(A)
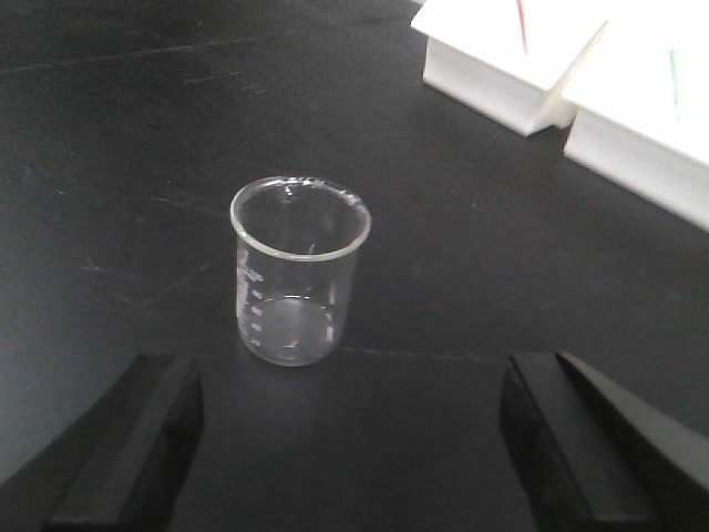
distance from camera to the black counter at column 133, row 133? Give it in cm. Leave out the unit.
39.6
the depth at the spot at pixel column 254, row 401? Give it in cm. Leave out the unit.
24.4
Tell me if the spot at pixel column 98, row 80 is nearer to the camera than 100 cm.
yes
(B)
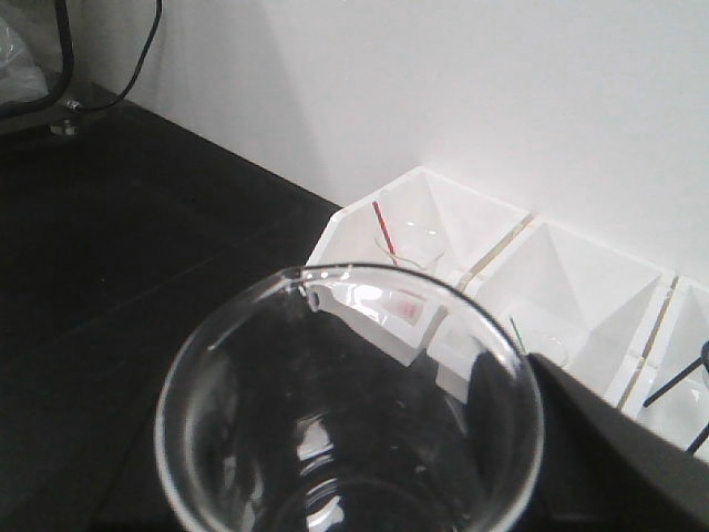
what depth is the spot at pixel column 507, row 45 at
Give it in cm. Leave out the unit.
60.8
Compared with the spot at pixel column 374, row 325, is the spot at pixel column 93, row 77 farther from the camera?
yes
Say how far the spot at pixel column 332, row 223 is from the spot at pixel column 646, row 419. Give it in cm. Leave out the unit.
36.4
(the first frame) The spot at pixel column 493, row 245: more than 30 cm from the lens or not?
yes
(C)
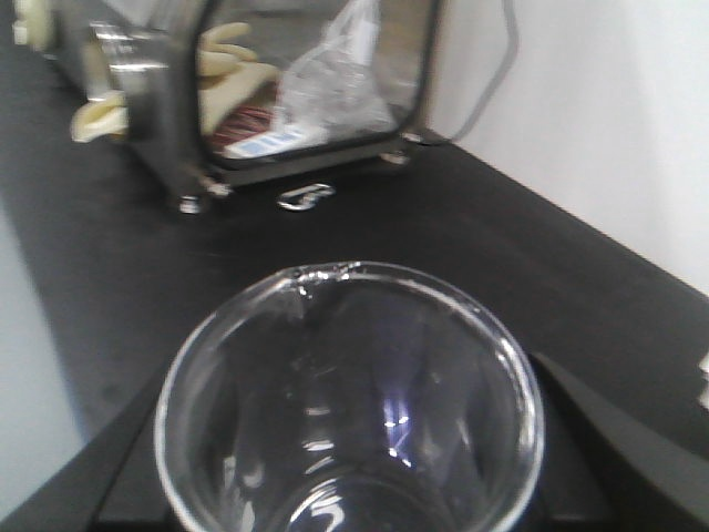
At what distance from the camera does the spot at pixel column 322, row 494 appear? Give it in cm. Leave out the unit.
11.9
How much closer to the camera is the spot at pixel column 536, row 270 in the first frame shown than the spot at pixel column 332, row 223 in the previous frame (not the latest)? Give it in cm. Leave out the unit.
25.1
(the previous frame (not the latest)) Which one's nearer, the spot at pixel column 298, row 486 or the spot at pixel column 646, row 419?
spot at pixel column 298, row 486
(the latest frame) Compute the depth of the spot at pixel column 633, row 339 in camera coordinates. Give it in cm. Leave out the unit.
65.6
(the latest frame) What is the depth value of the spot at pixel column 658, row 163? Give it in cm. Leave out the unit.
77.2
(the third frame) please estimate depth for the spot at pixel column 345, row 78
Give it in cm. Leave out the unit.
84.3
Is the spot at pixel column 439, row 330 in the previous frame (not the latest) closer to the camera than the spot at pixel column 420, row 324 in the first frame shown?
yes
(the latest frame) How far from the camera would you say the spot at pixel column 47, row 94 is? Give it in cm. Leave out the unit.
100.1
